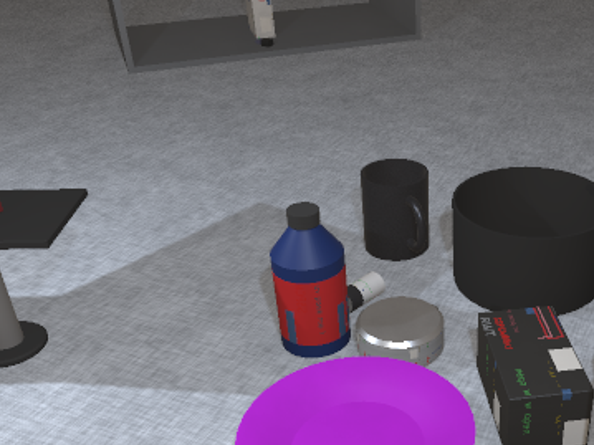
- Ranking the can at pixel [401, 330] and the spot at [148, 32] by distance from the camera, which comes out farther?
- The spot at [148, 32]
- Find the depth of the battery at pixel [364, 290].
- ~32.9 inches
- Compute the norm of the vector from the spot at [148, 32] to the bottle at pixel [310, 285].
- ~47.7 inches
